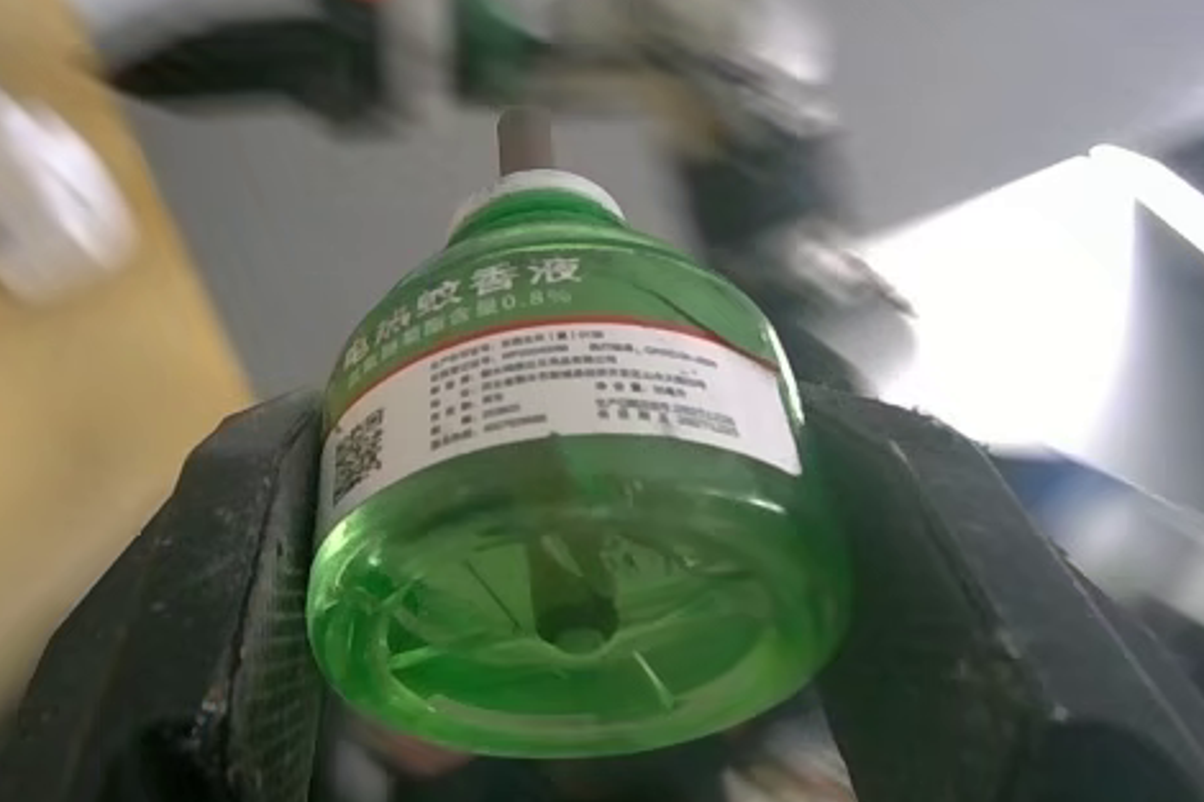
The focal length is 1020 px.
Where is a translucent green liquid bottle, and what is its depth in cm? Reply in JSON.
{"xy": [580, 559], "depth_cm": 7.2}
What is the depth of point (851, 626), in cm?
7.7
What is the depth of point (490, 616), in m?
0.08
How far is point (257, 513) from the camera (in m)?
0.07
